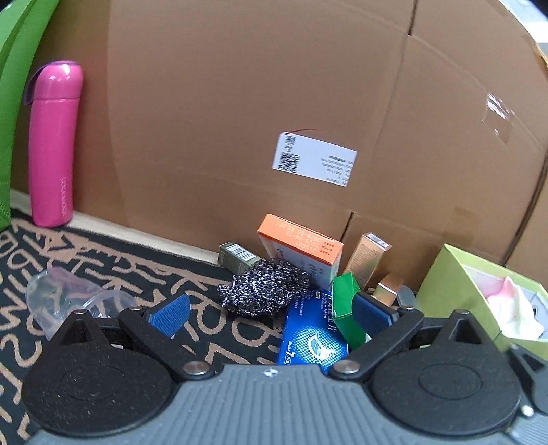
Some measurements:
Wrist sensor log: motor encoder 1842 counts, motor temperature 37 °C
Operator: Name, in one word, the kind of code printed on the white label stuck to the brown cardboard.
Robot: Barcode
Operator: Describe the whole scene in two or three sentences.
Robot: Several small items, including an orange-and-white box and a dark crinkly bundle, are grouped on a dark cloth with a pale pattern. A pink bottle stands on the left, and an open light green box sits on the right. Big brown cardboard boxes fill the background, and a black gripper is in the foreground.
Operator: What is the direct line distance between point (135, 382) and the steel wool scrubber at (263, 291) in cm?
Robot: 15.1cm
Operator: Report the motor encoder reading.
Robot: The motor encoder reads 1842 counts.
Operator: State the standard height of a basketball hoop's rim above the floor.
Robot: 10 feet (about 3.05 m)
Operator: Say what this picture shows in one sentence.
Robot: A black gripper reaches toward a pile of small household items on a patterned cloth, with large cardboard boxes behind them.
